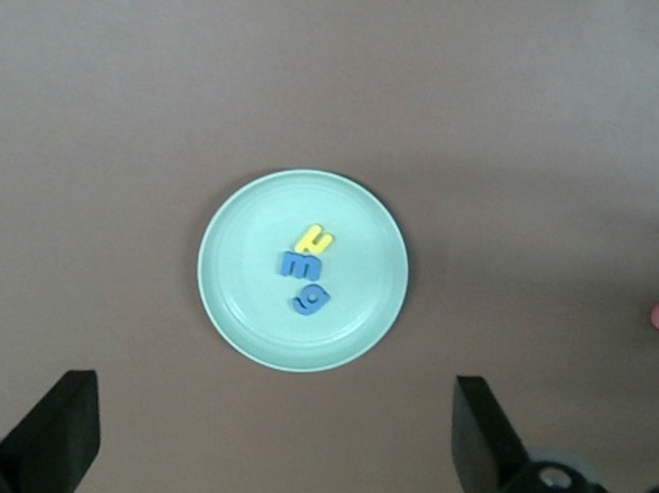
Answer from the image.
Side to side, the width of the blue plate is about 19.9 cm.
